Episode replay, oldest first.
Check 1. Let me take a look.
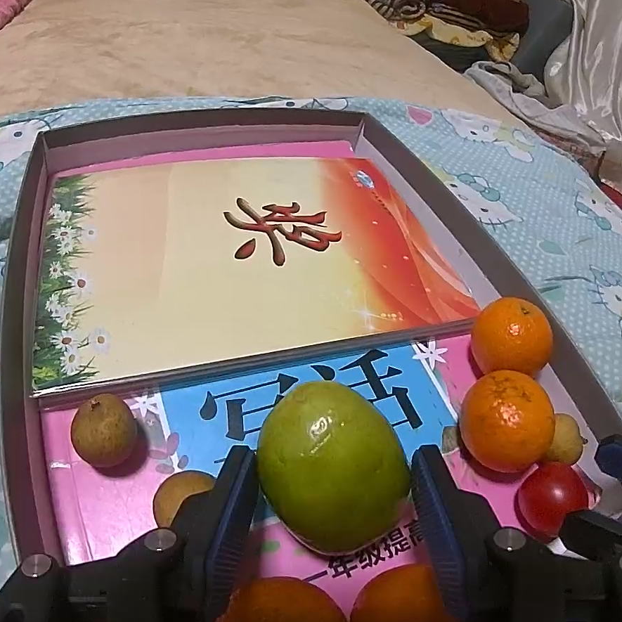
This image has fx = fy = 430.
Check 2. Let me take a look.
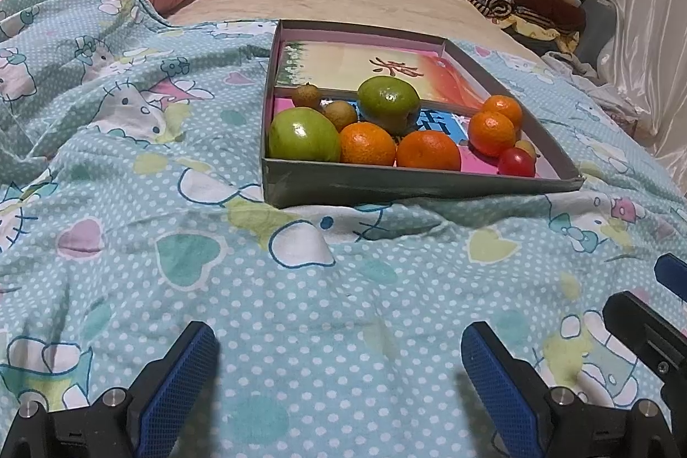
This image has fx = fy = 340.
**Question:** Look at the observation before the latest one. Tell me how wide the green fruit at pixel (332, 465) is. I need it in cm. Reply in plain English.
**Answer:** Measured across, the green fruit at pixel (332, 465) comes to 4.0 cm.

